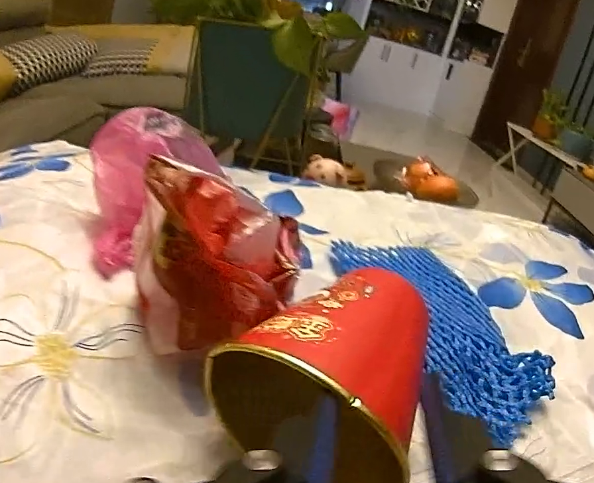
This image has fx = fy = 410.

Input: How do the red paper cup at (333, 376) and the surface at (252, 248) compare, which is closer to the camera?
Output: The red paper cup at (333, 376)
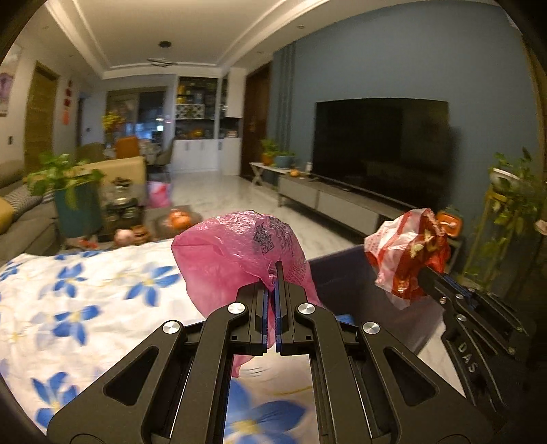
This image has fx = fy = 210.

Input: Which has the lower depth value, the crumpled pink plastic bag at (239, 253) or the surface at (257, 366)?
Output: The crumpled pink plastic bag at (239, 253)
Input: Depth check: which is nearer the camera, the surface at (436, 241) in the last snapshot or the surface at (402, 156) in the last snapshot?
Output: The surface at (436, 241) in the last snapshot
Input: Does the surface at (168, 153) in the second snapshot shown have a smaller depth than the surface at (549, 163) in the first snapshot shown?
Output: No
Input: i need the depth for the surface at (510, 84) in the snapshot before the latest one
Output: 3.37 meters
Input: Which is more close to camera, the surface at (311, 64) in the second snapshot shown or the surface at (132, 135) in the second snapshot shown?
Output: The surface at (311, 64) in the second snapshot shown
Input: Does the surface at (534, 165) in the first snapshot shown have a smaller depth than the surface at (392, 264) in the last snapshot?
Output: No
